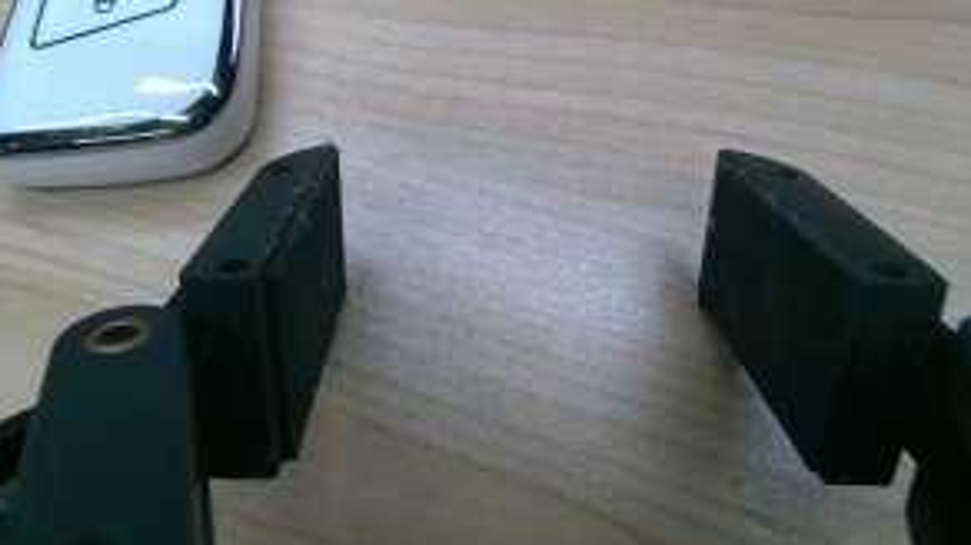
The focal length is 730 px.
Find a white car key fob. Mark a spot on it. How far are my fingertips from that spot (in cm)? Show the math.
Where the fingertips would meet: at (521, 221), depth ≈ 11.2 cm
White car key fob: at (124, 71), depth ≈ 10.7 cm
Forward = object depth − fingertip depth = 10.7 − 11.2 = -0.5 cm
Right of the fingertips ≈ -5.9 cm
Down from the fingertips ≈ -2.3 cm
Distance = √(forward² + right² + down²) = √((-0.5)² + (-5.9)² + (-2.3)²) = 6.4 cm
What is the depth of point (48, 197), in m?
0.115
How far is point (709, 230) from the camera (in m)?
0.091
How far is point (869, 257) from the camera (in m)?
0.067
